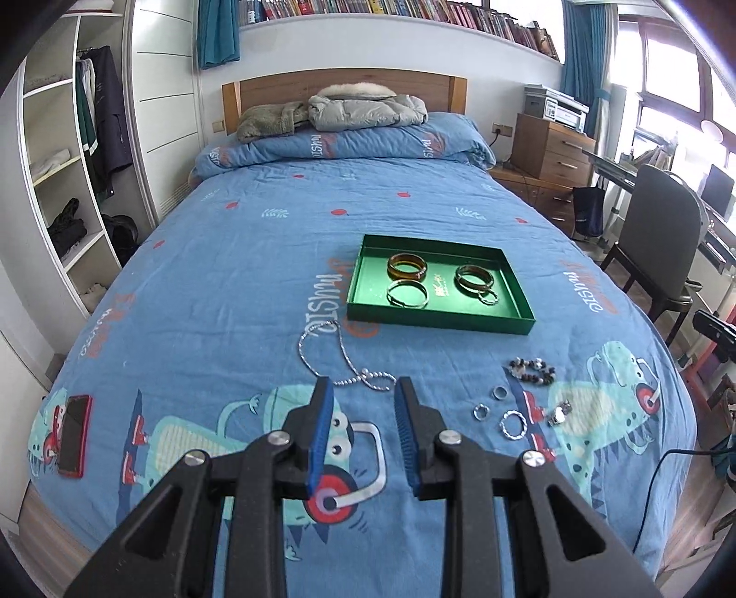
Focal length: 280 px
Of the two, the point at (291, 316) and the point at (532, 252), the one nearest the camera is the point at (291, 316).
The range from the camera to the point at (121, 330) is 417 millimetres.
Between the point at (162, 394) and the point at (384, 163), the lens is nearest to the point at (162, 394).
Seen from the camera, the point at (367, 285) lies at a depth of 491 millimetres.
From the viewpoint of this photo, the point at (204, 435) is 293 millimetres away.
The actual distance between the point at (532, 252) and the point at (121, 330) is close to 965 millimetres.
